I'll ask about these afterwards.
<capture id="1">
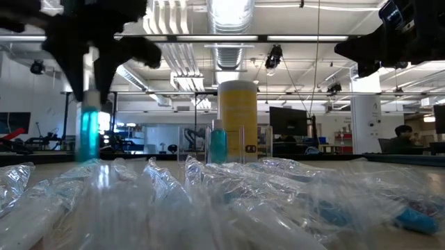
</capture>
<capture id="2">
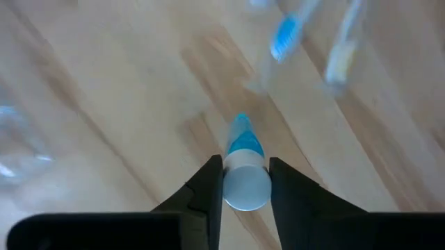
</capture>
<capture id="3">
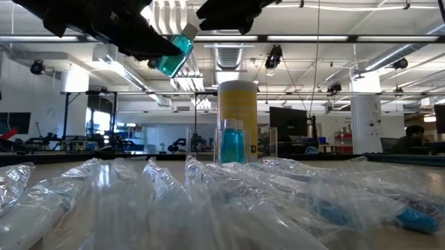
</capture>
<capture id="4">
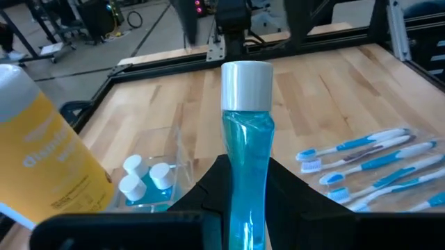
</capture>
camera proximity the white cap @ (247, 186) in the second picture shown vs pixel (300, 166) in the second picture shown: the white cap @ (247, 186) in the second picture shown
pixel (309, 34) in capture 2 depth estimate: 178 mm
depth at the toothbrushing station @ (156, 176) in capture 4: 239 mm
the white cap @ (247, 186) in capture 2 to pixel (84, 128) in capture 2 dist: 173 mm
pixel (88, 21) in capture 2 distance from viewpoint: 181 mm
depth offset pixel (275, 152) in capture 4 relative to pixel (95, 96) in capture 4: -218 mm
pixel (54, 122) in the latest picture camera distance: 240 mm
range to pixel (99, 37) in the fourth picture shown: 3825 mm
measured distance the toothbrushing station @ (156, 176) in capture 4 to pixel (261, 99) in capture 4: 185 mm
